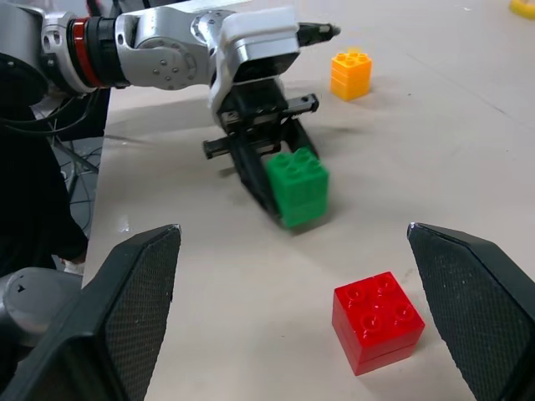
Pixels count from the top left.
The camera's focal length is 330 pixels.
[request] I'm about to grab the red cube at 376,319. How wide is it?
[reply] roughly 4.3 cm
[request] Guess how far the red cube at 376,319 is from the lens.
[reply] roughly 15.5 cm
